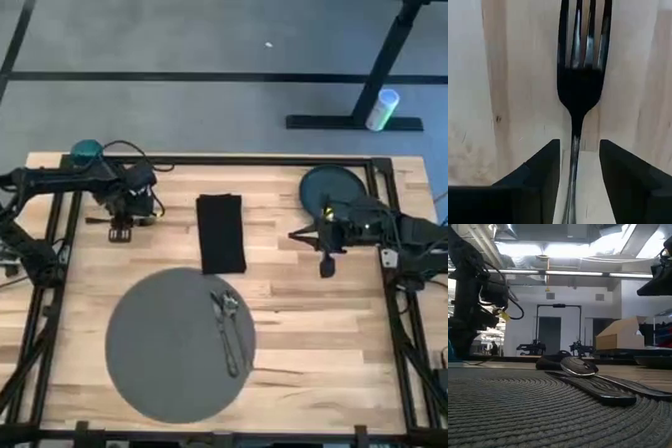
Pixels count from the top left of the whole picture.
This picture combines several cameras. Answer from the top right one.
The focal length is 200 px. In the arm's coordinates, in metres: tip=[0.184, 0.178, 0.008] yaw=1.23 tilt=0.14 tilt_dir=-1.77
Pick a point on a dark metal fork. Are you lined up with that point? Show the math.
Dark metal fork: pixel (579, 87)
Spot straight below the gripper: (582, 137)
Offset right in the picture ≈ -0.003 m
Offset up in the picture ≈ 0.031 m
Picture right, in the arm's axes = (cos(yaw), sin(yaw)) = (cos(1.23), sin(1.23)) = (0.334, 0.942)
Picture up, in the arm's axes = (-sin(yaw), cos(yaw)) = (-0.942, 0.334)
Move = offset right × picture right + offset up × picture up = -0.003 × (0.334, 0.942) + 0.031 × (-0.942, 0.334) = (-0.030, 0.008) m
Target = tip + move = (0.184, 0.178) + (-0.030, 0.008) = (0.154, 0.186) m
Length of the move = √((-0.030)² + 0.008²) = 0.031 m
Lined up (within 0.02 m)? 0.031 ≥ 0.02, so no
